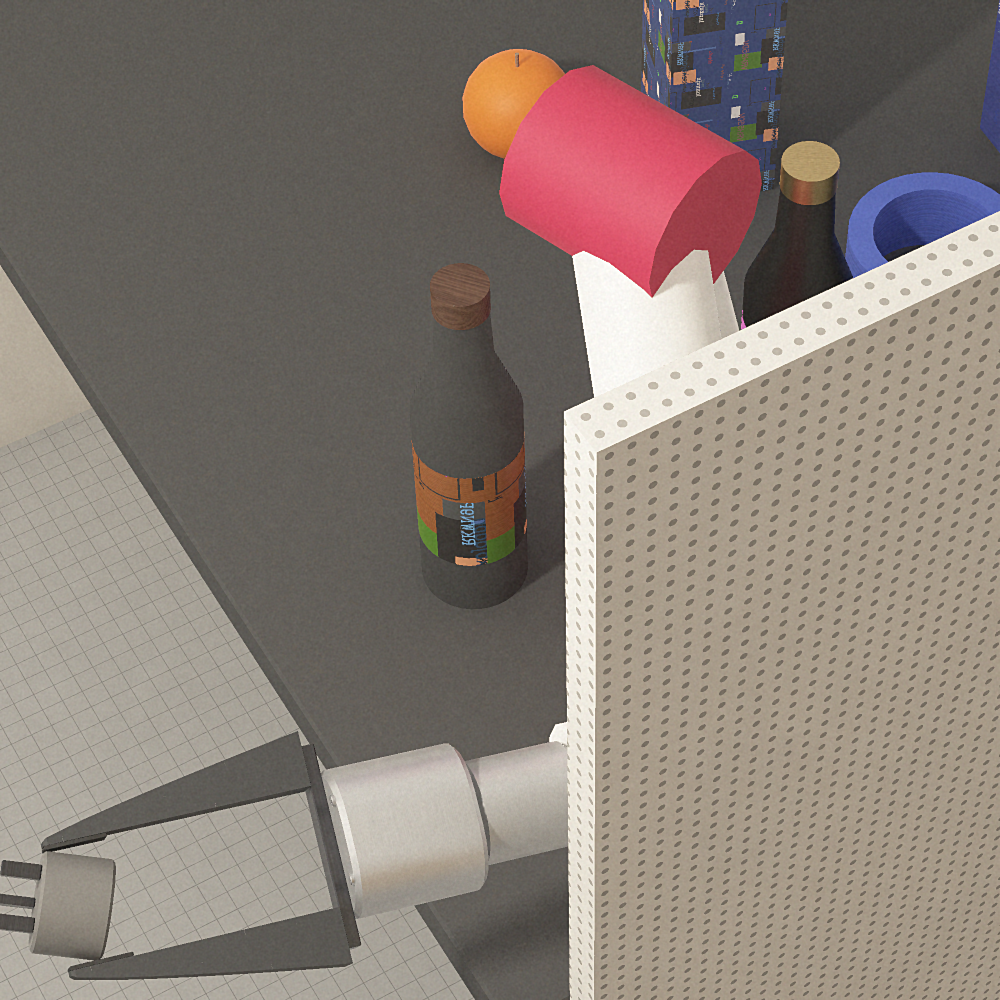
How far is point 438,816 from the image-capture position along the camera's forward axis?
3.768ft

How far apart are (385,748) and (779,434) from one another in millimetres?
587

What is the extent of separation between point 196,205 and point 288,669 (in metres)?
0.369

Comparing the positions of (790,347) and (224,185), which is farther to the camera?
(224,185)

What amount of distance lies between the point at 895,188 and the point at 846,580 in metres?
0.684

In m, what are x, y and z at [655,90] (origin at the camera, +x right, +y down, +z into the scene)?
(0.096, -0.254, 1.669)

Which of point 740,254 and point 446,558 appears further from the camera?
point 740,254

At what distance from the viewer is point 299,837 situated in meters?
2.296

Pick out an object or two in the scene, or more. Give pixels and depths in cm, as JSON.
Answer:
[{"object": "bottle", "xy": [468, 452], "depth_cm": 139.8}]

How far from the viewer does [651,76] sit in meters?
1.675

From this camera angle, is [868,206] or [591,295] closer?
[591,295]

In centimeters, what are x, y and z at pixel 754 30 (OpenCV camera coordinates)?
(15.1, -27.8, 159.8)

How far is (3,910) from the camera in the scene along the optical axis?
2.259 meters

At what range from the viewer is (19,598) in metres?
2.464

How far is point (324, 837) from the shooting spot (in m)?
1.156

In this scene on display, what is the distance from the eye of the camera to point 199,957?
44.46 inches

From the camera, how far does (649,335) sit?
116.9cm

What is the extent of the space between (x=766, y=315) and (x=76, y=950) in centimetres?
54.3
